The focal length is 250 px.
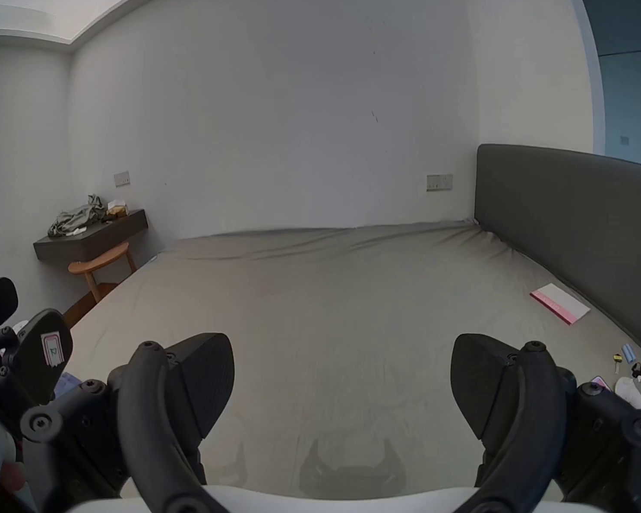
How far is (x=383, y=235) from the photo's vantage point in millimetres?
1287

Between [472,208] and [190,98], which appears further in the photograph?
[472,208]

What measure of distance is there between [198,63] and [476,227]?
1987 millimetres

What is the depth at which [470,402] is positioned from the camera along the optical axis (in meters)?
0.069

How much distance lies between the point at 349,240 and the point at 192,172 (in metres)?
1.061

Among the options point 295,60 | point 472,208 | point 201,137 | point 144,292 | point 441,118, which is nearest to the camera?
point 144,292

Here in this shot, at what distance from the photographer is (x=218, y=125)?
1228 millimetres

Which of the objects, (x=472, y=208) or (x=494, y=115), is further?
(x=472, y=208)

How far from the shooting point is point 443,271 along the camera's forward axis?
896mm

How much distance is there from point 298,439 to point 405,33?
179.1cm

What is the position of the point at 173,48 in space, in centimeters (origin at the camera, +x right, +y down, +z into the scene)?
(-100.5, -127.7, 99.7)

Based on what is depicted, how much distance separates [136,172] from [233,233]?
87.7 cm

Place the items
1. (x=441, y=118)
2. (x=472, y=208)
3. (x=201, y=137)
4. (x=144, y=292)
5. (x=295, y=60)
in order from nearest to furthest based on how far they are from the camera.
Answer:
(x=144, y=292), (x=295, y=60), (x=441, y=118), (x=201, y=137), (x=472, y=208)

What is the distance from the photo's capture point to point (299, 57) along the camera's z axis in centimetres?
104.9

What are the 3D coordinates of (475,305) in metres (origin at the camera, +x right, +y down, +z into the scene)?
(0.496, 0.174, 0.680)

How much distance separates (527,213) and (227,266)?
1.431 meters

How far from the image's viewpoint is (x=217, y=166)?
1333mm

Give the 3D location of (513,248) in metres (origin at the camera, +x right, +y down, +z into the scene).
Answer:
(0.956, -0.010, 0.964)

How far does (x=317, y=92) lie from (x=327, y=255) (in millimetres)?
886

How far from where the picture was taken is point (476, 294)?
72.8cm

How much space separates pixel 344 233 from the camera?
136.4cm

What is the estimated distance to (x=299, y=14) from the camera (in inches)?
36.30

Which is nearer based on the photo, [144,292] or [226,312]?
[226,312]
